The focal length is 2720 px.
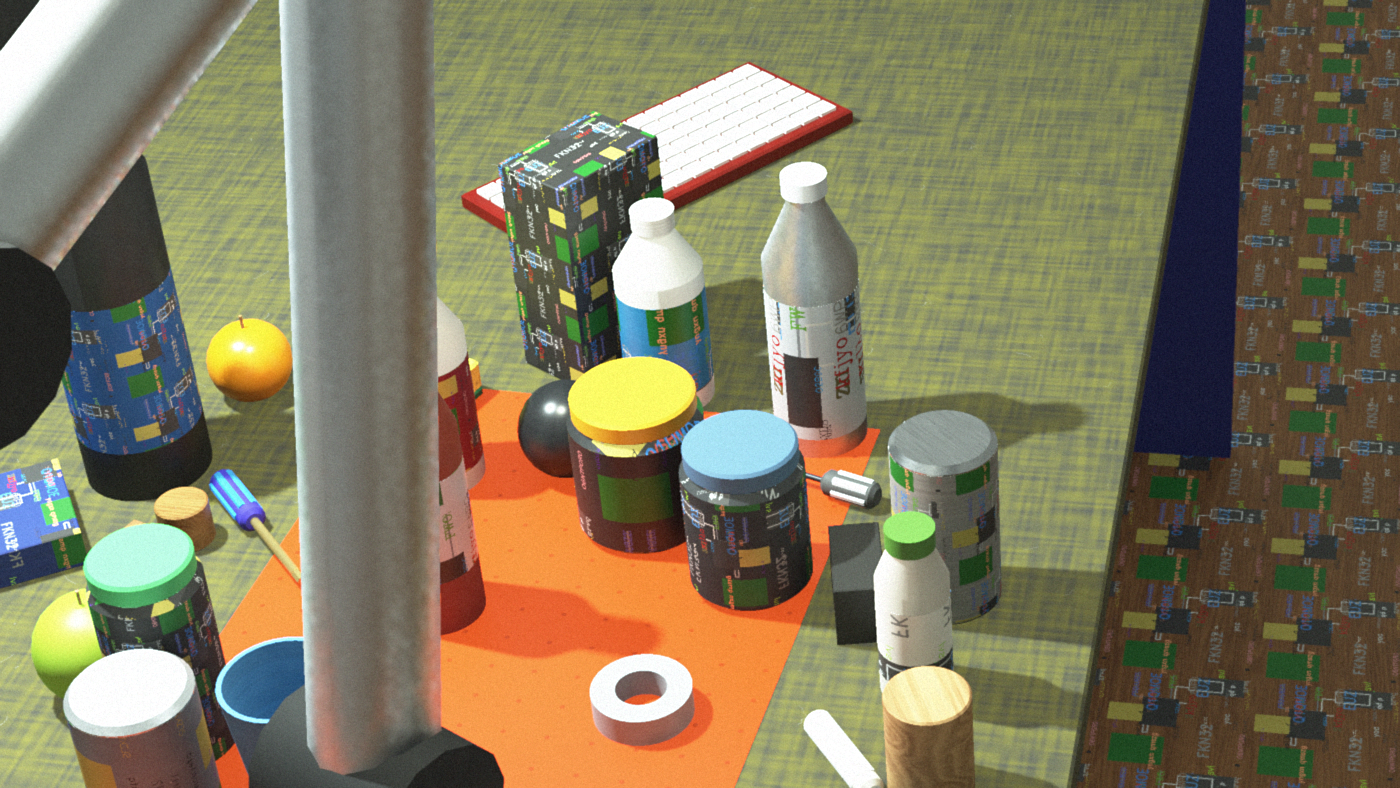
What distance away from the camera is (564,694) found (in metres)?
1.658

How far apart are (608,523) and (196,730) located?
1.094 feet

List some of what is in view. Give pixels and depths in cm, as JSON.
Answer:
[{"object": "can", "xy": [955, 498], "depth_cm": 162.4}, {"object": "screwdriver", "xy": [248, 513], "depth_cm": 181.2}]

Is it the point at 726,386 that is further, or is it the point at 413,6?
the point at 726,386

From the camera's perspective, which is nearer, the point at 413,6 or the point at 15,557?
the point at 413,6

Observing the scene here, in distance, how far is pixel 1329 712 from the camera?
2.805m

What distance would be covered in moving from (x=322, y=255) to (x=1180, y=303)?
6.333ft

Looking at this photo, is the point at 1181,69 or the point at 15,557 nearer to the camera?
the point at 15,557

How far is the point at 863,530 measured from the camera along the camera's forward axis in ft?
5.573

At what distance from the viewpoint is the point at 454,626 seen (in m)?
1.715

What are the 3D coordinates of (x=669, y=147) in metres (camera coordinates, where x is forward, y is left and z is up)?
(2.179, 0.024, 0.198)

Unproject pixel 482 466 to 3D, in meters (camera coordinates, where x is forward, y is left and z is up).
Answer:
(1.851, 0.148, -0.049)

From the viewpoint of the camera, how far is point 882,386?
1.905 meters

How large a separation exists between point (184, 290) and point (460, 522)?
1.657ft

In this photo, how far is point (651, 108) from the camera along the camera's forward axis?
2.242 m

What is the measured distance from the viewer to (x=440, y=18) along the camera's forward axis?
8.022 ft

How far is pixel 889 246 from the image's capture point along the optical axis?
2058 mm

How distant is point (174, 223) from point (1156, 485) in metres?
1.380
